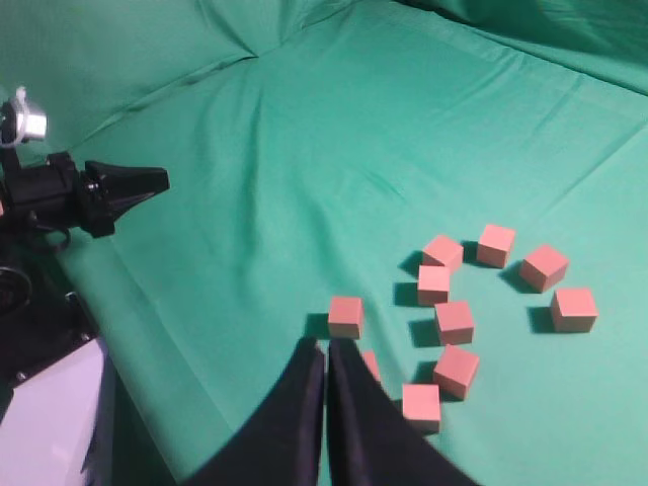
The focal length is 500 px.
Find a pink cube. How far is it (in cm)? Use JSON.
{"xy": [456, 370], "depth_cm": 42.1}
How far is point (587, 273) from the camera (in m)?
0.498
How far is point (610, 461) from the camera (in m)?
0.383
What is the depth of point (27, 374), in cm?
51.9
